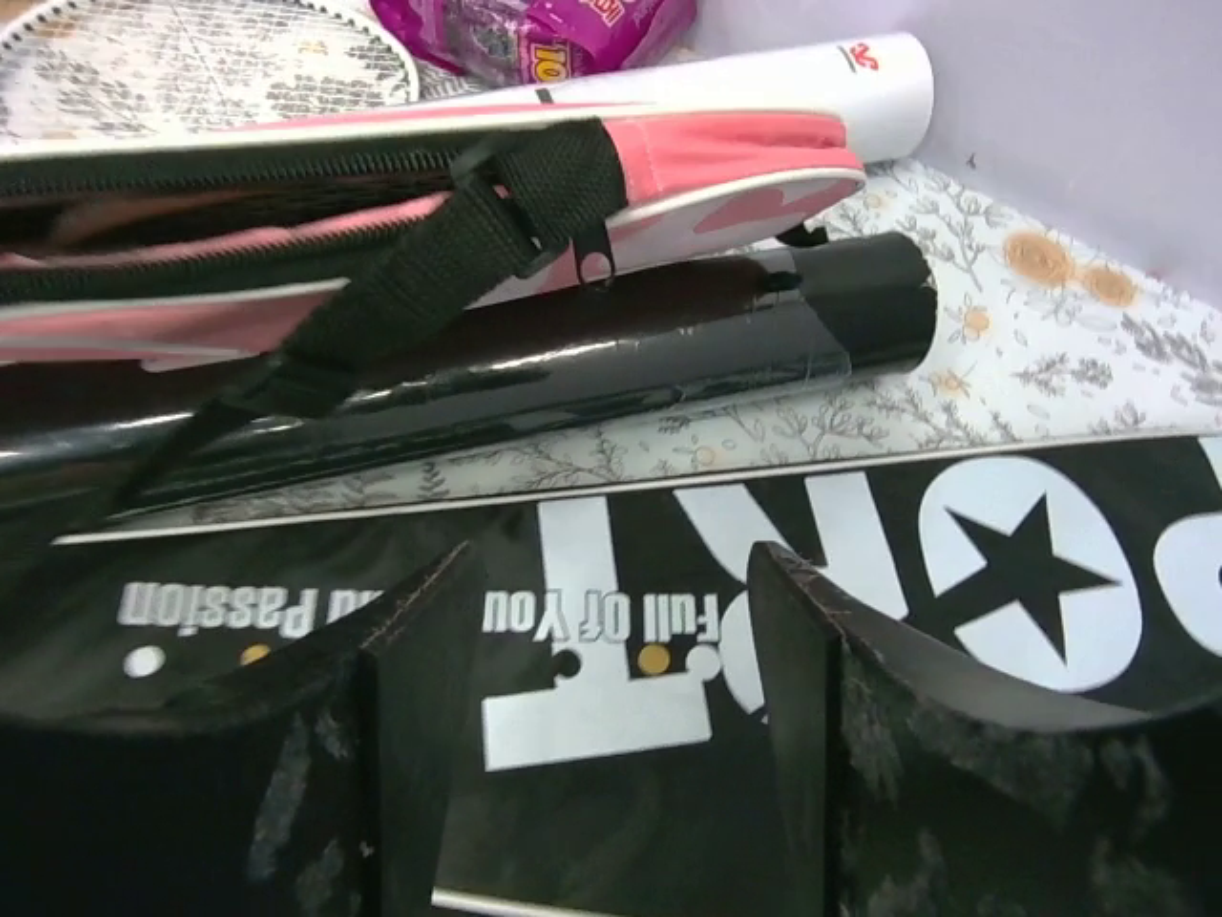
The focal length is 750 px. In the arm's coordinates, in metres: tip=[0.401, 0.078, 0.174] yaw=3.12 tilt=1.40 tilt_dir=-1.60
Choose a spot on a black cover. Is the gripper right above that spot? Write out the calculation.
Black cover: pixel (631, 669)
Spot straight below the gripper: (582, 721)
Gap right in the image ≈ 0.018 m
Gap up in the image ≈ 0.019 m
Image right, in the arm's axes = (cos(yaw), sin(yaw)) = (cos(3.12), sin(3.12)) = (-1.000, 0.022)
Image up, in the arm's axes = (-sin(yaw), cos(yaw)) = (-0.022, -1.000)
Move = gap right × image right + gap up × image up = 0.018 × (-1.000, 0.022) + 0.019 × (-0.022, -1.000) = (-0.018, -0.019) m
Goal = tip + move = (0.401, 0.078) + (-0.018, -0.019) = (0.383, 0.059) m
Distance to move = √((-0.018)² + (-0.019)²) = 0.026 m
Lined up (within 0.02 m)? 0.026 ≥ 0.02, so no
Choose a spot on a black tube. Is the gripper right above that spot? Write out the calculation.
Black tube: pixel (575, 373)
Spot straight below the gripper: (582, 721)
Gap right in the image ≈ -0.008 m
Gap up in the image ≈ 0.124 m
Image right, in the arm's axes = (cos(yaw), sin(yaw)) = (cos(3.12), sin(3.12)) = (-1.000, 0.022)
Image up, in the arm's axes = (-sin(yaw), cos(yaw)) = (-0.022, -1.000)
Move = gap right × image right + gap up × image up = -0.008 × (-1.000, 0.022) + 0.124 × (-0.022, -1.000) = (0.005, -0.124) m
Goal = tip + move = (0.401, 0.078) + (0.005, -0.124) = (0.406, -0.046) m
Distance to move = √(0.005² + (-0.124)²) = 0.124 m
Lined up (within 0.02 m)? 0.124 ≥ 0.02, so no
